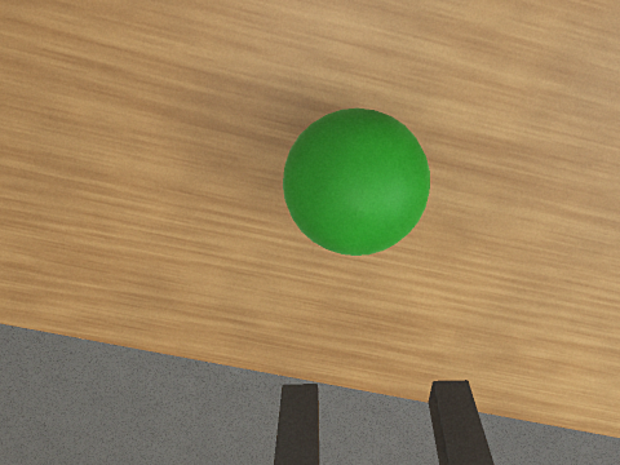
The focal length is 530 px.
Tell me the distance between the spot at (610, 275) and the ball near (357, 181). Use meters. 0.185
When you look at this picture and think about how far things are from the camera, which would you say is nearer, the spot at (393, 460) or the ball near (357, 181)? ball near (357, 181)
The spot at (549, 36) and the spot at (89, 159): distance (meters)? 0.232
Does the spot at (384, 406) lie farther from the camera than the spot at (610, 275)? yes
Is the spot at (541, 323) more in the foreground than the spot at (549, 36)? no
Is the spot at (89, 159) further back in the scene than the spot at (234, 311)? no
